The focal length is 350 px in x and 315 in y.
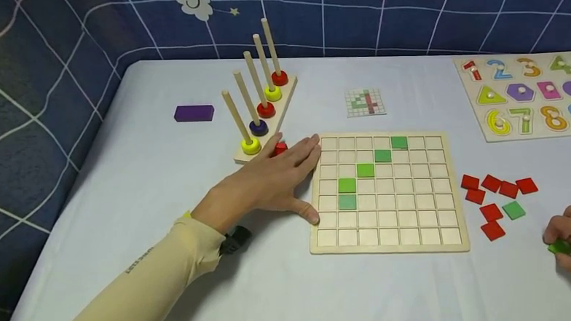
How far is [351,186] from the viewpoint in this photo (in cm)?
53.4

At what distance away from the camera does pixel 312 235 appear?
1.650 ft

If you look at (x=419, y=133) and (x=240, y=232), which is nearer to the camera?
(x=240, y=232)

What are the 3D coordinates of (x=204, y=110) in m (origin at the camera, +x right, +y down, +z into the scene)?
(-0.140, -0.099, 0.661)

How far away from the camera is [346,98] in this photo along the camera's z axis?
63.6 centimetres

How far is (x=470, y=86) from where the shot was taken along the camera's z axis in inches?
23.81

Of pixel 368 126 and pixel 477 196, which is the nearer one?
pixel 477 196

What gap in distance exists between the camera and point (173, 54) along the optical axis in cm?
76.3

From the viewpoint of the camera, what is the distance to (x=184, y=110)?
66.0 cm

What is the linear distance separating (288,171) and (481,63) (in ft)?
1.524

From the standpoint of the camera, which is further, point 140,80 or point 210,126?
point 140,80

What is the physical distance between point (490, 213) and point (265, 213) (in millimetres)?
331

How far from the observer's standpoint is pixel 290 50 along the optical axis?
0.731 m

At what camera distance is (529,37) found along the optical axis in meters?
0.622

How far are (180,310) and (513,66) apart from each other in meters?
0.718

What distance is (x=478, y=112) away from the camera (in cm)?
57.1

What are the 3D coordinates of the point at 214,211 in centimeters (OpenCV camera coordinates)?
(-8.0, 6.5, 43.3)

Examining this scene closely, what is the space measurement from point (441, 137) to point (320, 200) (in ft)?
0.776

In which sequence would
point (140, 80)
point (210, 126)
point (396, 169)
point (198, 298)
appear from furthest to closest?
point (140, 80), point (210, 126), point (396, 169), point (198, 298)

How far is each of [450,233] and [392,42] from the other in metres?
0.438

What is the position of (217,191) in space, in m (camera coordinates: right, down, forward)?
(-0.079, 0.041, 0.451)

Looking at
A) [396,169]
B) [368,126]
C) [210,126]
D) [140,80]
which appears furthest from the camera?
[140,80]

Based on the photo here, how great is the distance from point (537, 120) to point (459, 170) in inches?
7.47
